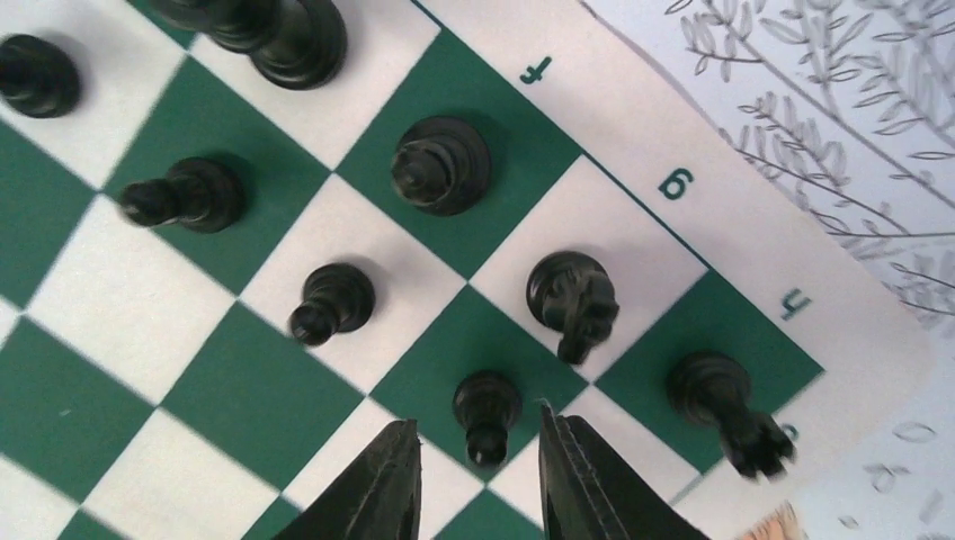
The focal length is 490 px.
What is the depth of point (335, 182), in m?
0.103
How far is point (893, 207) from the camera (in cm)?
10.1
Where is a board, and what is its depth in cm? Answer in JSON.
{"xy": [184, 426], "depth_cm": 11.8}
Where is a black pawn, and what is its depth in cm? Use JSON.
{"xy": [37, 70], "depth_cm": 9.3}
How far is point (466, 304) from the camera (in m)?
0.108
